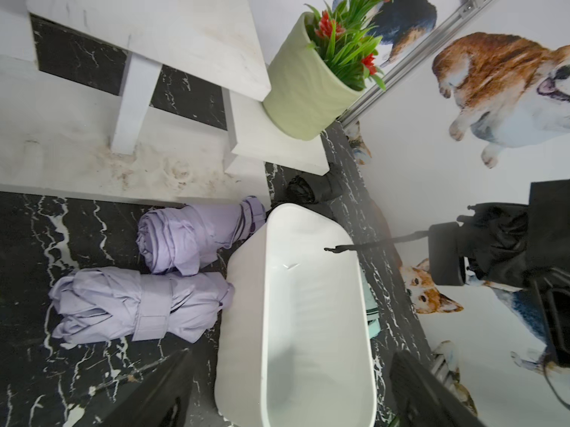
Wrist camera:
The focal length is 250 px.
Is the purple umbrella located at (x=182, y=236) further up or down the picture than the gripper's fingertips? The purple umbrella located at (x=182, y=236) is further up in the picture.
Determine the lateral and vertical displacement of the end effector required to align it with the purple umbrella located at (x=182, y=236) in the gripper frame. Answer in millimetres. Shift 133 mm left and 64 mm down.
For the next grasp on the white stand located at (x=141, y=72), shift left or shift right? Left, no doubt.
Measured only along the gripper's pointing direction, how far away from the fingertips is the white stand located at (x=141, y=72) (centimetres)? Something like 21.0 cm.
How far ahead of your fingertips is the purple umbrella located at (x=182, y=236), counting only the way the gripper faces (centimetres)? About 19.9 cm.
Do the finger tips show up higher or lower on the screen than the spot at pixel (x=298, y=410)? The finger tips are higher in the frame.
